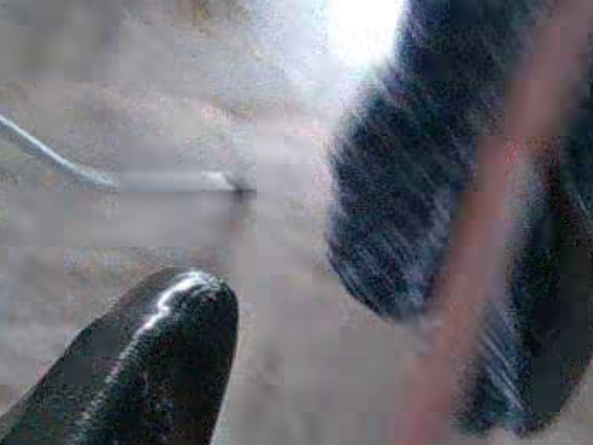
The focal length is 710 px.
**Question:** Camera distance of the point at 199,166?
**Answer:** 109.8 cm

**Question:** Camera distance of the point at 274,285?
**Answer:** 93.6 cm

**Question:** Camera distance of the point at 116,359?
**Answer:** 7.2 cm

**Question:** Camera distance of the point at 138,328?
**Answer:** 7.8 cm

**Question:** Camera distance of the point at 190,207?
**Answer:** 104.9 cm

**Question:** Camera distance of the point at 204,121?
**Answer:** 115.5 cm

